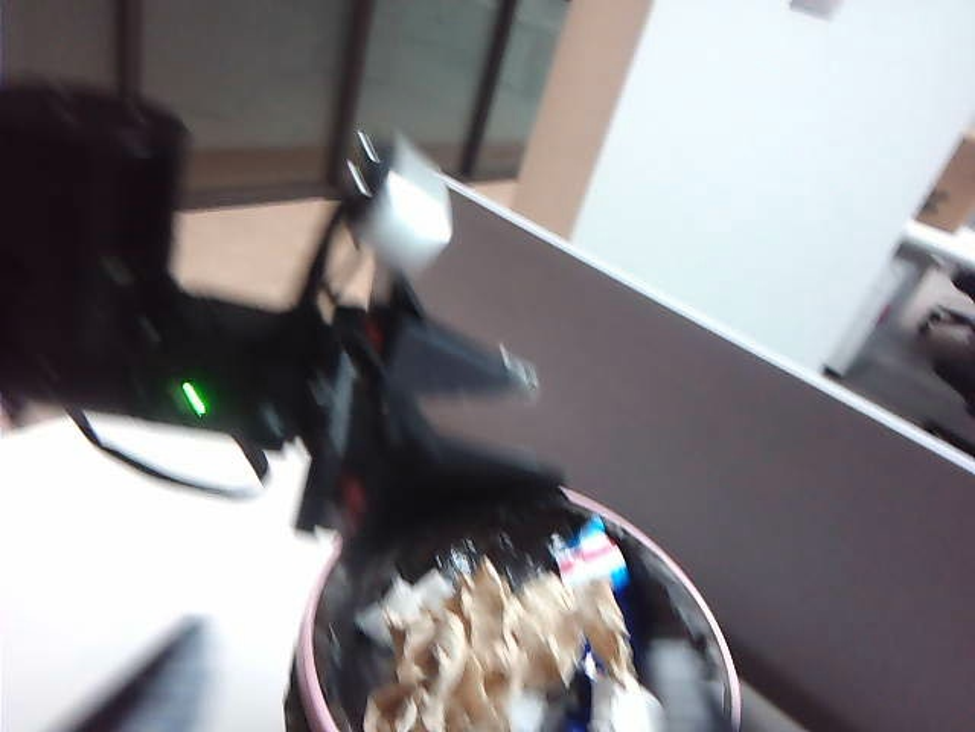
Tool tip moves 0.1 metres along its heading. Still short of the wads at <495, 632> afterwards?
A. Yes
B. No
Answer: A. Yes
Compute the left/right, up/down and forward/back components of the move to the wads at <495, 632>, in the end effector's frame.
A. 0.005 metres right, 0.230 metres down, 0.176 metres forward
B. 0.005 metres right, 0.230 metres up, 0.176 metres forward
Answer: A. 0.005 metres right, 0.230 metres down, 0.176 metres forward
